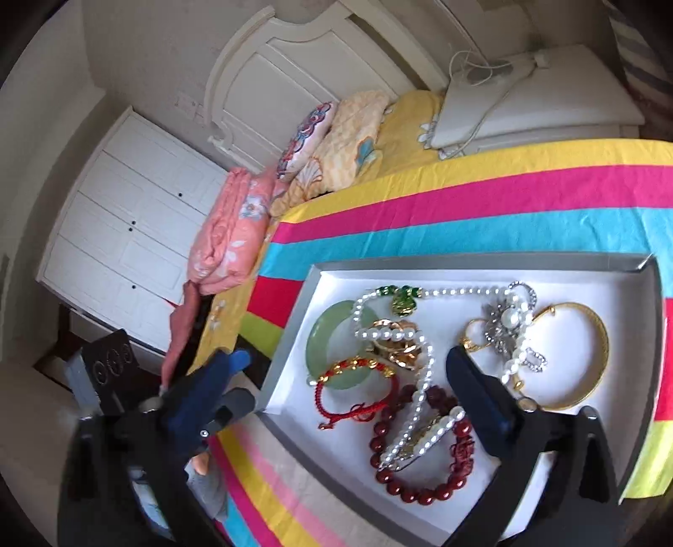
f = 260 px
How far is the spot at pixel (392, 437) from where the picture was taken in cm? A rough figure will do. Leave out the unit.
=> 15
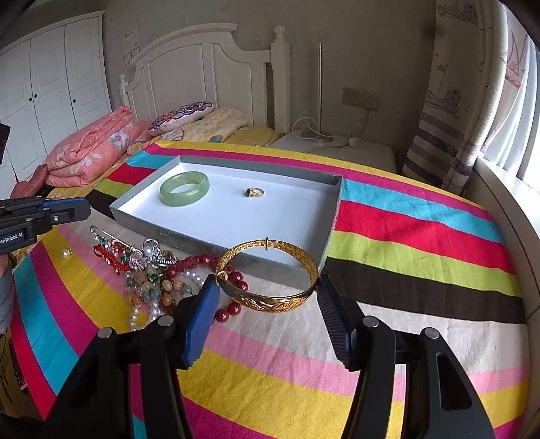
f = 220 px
How far is the spot at pixel (341, 387) from where the picture was taken in cm? A rough figure will do. Leave out the unit.
=> 12
